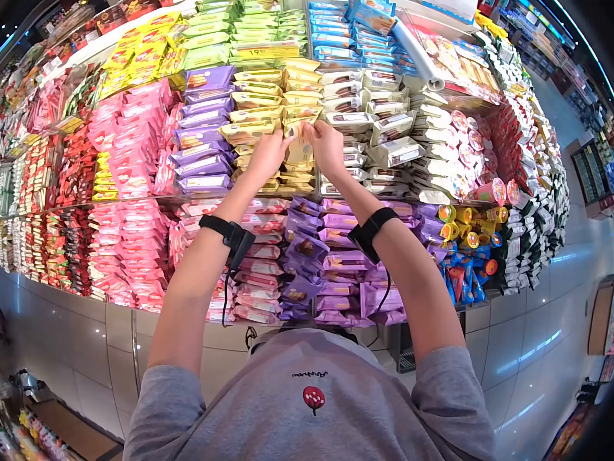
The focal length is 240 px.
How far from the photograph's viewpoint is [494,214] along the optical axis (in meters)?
0.517

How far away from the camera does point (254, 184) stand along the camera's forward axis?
362 mm

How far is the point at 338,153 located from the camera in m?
0.388

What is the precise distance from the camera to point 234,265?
372mm

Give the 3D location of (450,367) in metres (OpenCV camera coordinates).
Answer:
(0.144, 0.131, 0.170)

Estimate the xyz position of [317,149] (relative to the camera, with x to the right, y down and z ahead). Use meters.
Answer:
(0.020, -0.140, 0.392)

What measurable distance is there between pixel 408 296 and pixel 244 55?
57.9 cm

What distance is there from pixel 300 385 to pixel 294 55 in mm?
593

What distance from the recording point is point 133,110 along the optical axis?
40.5 cm

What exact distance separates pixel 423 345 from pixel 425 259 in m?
0.105

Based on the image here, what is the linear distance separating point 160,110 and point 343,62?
44.5 cm

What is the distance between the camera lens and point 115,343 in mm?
1329

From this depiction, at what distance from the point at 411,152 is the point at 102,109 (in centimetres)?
78.4

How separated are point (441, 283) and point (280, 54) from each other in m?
0.542

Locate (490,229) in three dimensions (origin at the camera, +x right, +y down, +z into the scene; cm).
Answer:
(54.8, -0.5, 54.5)

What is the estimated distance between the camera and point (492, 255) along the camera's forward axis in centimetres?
57.3

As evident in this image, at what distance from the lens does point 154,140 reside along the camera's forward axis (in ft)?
1.420

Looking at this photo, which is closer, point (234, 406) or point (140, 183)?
point (234, 406)

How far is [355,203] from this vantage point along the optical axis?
0.346m

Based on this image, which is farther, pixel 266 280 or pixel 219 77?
pixel 266 280

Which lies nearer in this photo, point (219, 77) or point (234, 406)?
point (234, 406)
